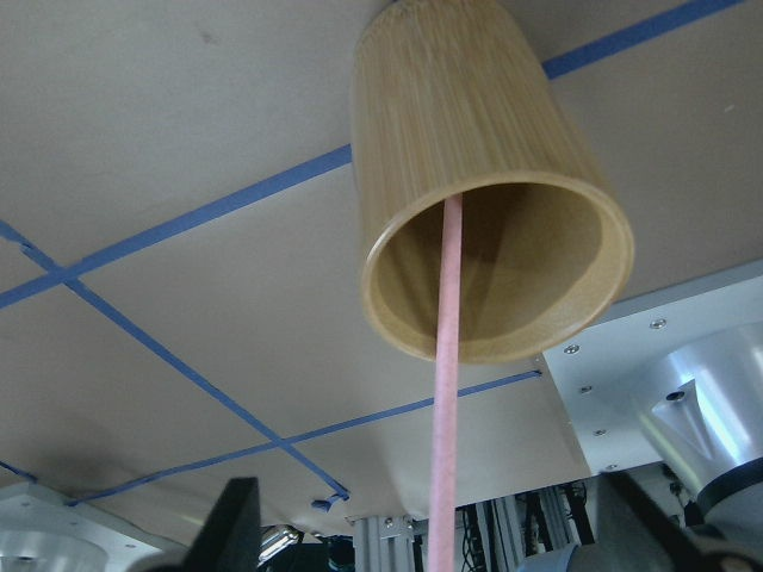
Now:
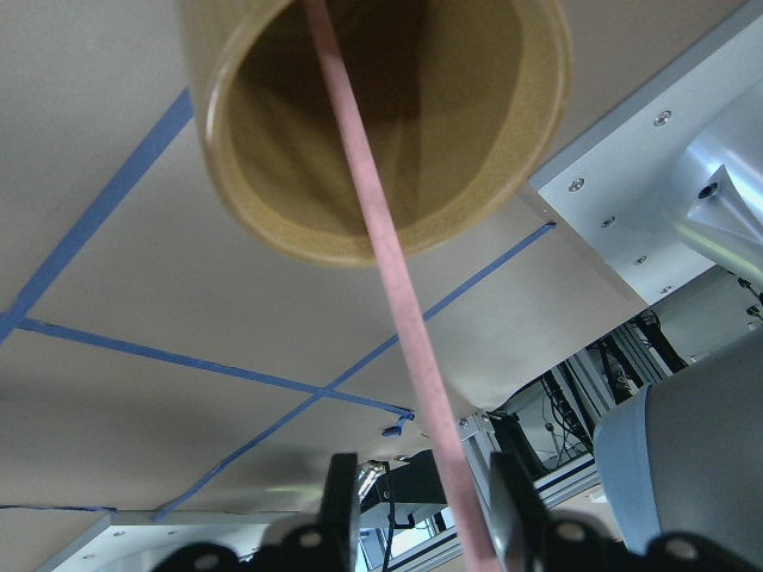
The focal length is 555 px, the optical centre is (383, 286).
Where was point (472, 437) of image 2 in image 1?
[392, 539]
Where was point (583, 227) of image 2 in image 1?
[563, 385]
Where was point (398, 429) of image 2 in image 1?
[328, 505]
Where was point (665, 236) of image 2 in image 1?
[628, 420]
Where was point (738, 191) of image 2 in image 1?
[700, 405]
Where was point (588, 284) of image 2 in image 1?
[547, 436]
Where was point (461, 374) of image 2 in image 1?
[407, 475]
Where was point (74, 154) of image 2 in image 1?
[198, 172]
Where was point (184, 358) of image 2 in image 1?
[182, 364]
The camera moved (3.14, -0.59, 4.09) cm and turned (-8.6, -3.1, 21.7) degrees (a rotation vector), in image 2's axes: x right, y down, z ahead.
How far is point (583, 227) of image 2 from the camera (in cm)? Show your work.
Same point in image 1: (563, 385)
Lens distortion: small
With the camera's turn undone = (563, 385) rotated by (8.6, 3.1, -21.7) degrees = (604, 224)
Shift in x = 604 - 583 = 21 px
Pixels from centre = 604 - 383 = 221 px
Depth = (focal length * move right - pixels from centre * move ahead) / shift = (555 * 3.14 - 221 * 4.09) / 21 = (1742.7 - 903.89) / 21 = 838.81 / 21 = 39.9 cm
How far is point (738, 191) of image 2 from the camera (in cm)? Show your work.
Same point in image 1: (700, 405)
Lens distortion: small
With the camera's turn undone = (700, 405) rotated by (8.6, 3.1, -21.7) degrees = (746, 190)
Shift in x = 746 - 738 = 8 px, too small to triangulate
Depth: about 33.4 cm
